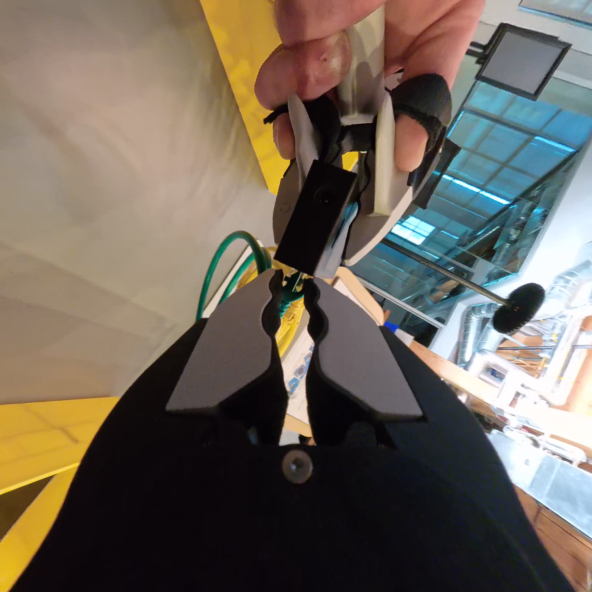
What depth does the camera see point [471, 374] at? -> 2.669 m
Camera distance of the switch seen at [315, 221]? -> 0.125 m
Depth to point [251, 395], please. -> 0.067 m
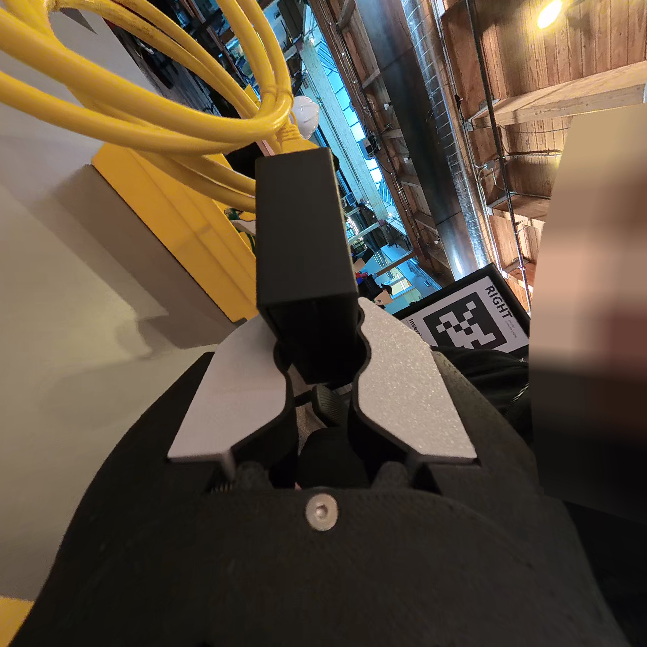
What depth does the camera see point [287, 140] at? -> 0.115 m
Camera distance of the switch seen at [301, 241]? -> 0.079 m
Depth to point [491, 165], please. -> 3.788 m
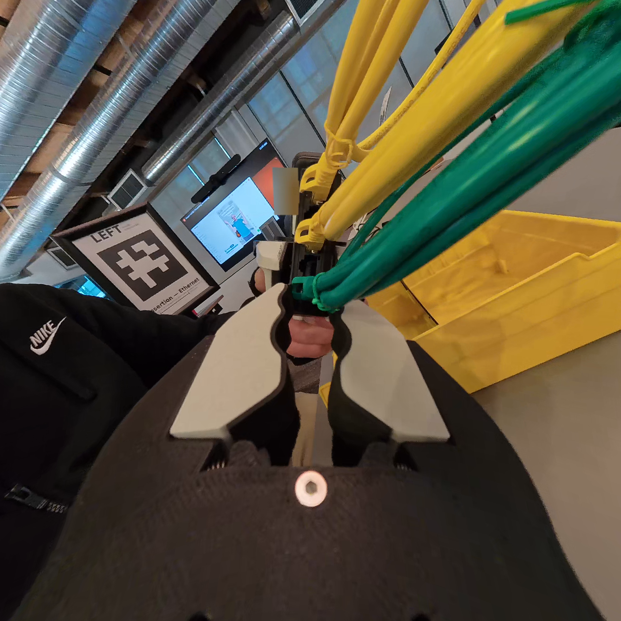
What depth does the camera see the switch seen at [314, 265] at? -> 0.150 m
Camera distance of the yellow bin seen at [504, 302]? -> 0.219 m
Depth to point [131, 36], please. -> 2.587 m
